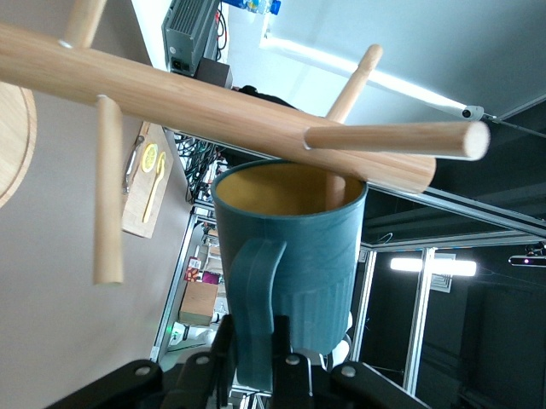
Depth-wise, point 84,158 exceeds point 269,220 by 30 cm.
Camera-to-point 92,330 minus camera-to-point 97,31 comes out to 28 cm.
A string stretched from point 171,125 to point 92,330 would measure 67 cm.
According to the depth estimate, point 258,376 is 14 cm from the camera.
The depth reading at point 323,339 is 17 cm.
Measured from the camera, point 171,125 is 15 cm away.
